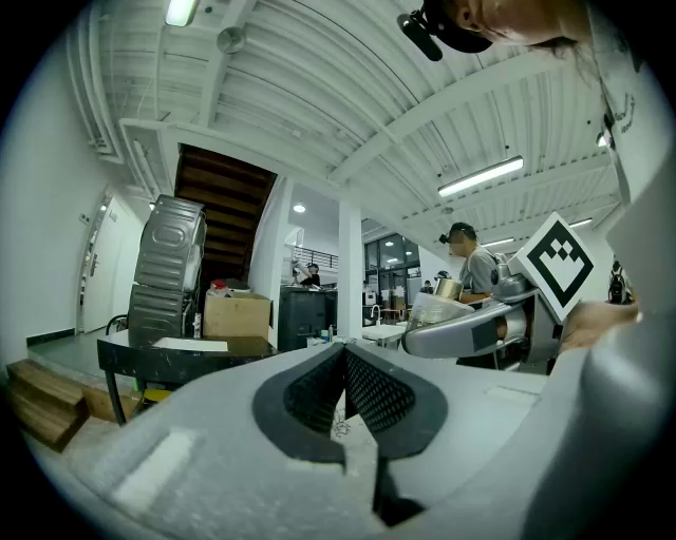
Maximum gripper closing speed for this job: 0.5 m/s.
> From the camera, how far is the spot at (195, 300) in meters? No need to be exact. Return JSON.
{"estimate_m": 1.4}
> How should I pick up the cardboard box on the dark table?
With both hands, supporting the bottom.
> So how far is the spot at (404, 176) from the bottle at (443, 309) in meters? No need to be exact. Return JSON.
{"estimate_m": 2.4}
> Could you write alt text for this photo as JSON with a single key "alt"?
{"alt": "Fisheye view past dark gripper fingers into a white workshop with people, tables and a staircase"}
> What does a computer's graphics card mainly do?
It renders images for the display.
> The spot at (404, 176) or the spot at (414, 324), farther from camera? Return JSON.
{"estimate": "spot at (404, 176)"}
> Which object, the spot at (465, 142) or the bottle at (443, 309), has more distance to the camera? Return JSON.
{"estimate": "spot at (465, 142)"}
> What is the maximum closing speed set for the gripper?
The maximum gripper closing speed is 0.5 m/s.
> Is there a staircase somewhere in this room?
Yes, with brown steps.
